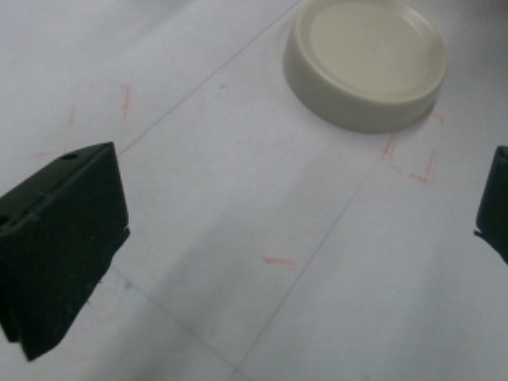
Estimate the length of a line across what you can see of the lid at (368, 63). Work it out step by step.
Real size ≈ 8.1 cm
Edge pixels: (284, 63), (446, 63)
Apparent size = 446 - 284 = 162 px
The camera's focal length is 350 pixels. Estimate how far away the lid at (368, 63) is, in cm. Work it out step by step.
Distance = focal length × real size / apparent size = 350 × 8.1 / 162 = 17.5 cm
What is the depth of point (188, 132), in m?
0.16
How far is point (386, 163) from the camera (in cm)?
16.8
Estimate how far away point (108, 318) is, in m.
0.12
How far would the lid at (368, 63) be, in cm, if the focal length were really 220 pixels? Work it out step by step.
Distance = focal length × real size / apparent size = 220 × 8.1 / 162 = 11.0 cm
